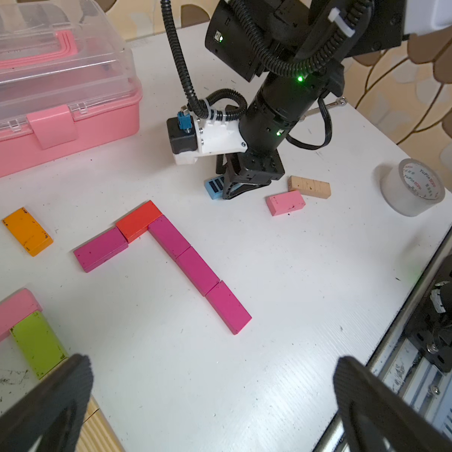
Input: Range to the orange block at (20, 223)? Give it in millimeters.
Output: Roughly 314mm.
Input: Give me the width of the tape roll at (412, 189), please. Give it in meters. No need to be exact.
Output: Roughly 0.11m.
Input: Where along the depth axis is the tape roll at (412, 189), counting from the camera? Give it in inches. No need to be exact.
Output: Roughly 19in.
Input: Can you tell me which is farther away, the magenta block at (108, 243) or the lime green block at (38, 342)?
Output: The magenta block.
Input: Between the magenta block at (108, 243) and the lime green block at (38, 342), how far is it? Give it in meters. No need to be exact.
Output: Roughly 0.12m.
